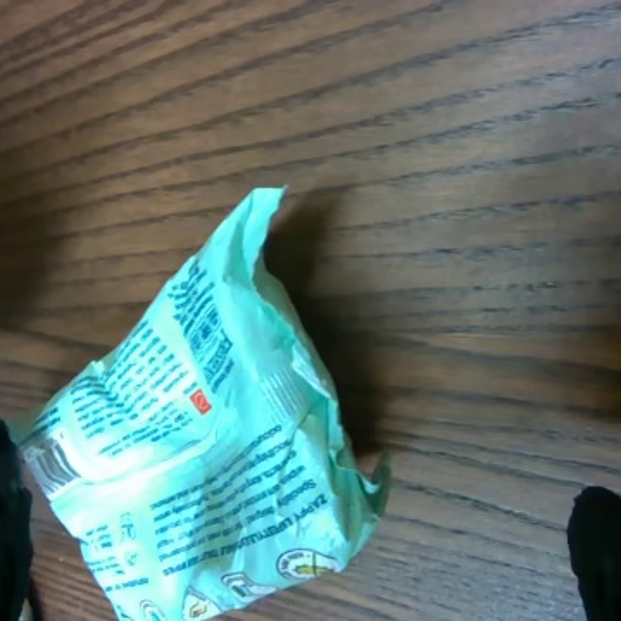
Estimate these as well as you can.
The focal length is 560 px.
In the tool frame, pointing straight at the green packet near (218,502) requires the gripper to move down.
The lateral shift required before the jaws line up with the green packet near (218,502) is 2.2 centimeters left.
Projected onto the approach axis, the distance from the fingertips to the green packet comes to 2.4 centimeters.
